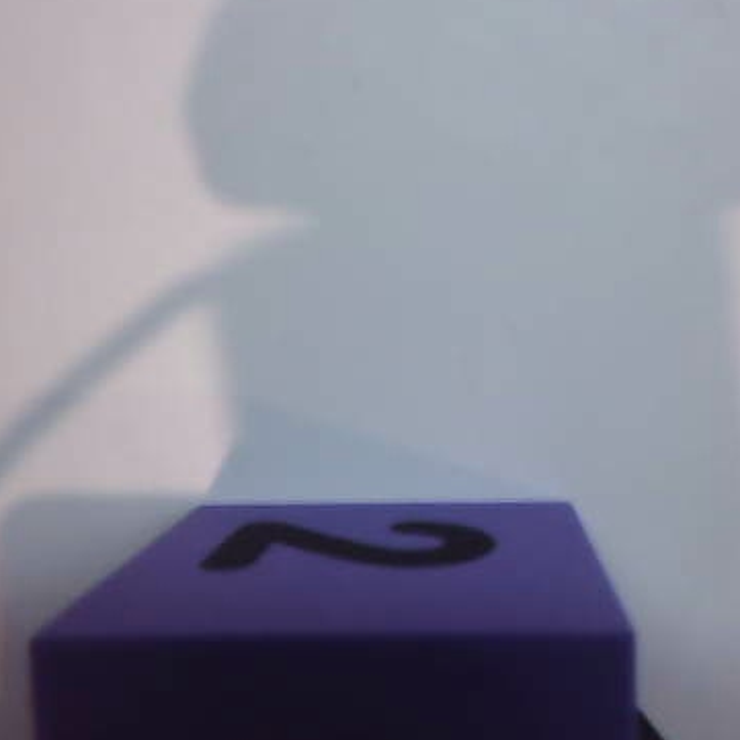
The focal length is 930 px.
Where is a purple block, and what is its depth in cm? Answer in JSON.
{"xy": [298, 687], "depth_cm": 7.9}
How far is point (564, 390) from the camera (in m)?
0.132
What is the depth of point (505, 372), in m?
0.132
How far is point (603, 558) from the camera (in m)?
0.134
